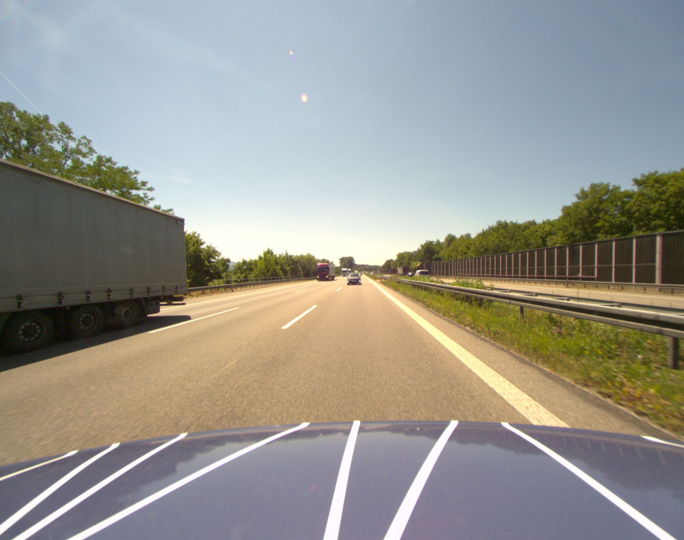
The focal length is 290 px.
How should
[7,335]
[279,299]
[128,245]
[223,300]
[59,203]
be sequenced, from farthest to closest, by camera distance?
[223,300] → [279,299] → [128,245] → [59,203] → [7,335]

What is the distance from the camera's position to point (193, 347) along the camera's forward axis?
709 cm

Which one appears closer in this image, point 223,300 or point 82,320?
point 82,320

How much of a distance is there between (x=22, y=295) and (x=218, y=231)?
9.19 meters

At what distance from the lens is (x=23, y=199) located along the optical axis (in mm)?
6696

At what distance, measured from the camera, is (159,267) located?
1078cm

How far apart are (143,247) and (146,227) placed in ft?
2.28

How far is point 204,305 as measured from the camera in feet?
56.7

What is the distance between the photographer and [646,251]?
22802 millimetres

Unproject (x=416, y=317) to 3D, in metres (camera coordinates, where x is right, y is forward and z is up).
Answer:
(2.62, 9.78, -1.67)

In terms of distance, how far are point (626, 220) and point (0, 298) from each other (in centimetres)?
4242

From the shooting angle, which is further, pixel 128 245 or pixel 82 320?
pixel 128 245

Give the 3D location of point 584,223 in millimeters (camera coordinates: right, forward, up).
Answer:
(26543, 30166, 5006)

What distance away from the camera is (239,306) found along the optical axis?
15.8 meters

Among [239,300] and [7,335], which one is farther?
[239,300]

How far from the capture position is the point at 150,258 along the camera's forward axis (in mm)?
10330

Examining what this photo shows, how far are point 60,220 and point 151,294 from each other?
11.5 feet

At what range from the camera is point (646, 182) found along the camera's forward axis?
28.6 m

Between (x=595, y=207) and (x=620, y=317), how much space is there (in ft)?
111

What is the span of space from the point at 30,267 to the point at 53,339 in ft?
5.75

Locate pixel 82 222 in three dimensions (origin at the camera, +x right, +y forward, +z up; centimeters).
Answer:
(-679, 802, 124)

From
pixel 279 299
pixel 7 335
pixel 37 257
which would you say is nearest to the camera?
pixel 7 335

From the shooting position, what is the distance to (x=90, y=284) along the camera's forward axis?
320 inches
